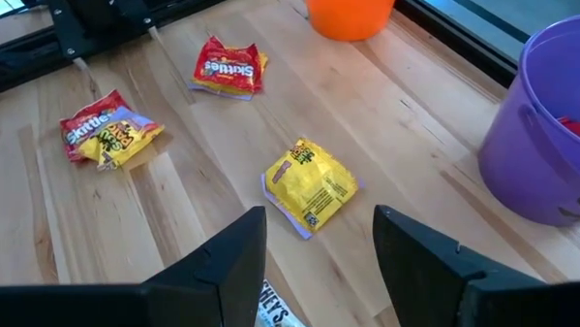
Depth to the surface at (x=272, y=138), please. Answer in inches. 13.6 in
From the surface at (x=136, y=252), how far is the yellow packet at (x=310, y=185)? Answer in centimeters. 17.3 cm
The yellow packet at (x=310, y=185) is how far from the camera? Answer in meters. 0.291 m
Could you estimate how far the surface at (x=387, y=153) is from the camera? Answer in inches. 12.7 in
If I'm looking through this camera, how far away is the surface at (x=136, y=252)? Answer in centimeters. 29.0 cm
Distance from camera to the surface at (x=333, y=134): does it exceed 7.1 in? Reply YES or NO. YES
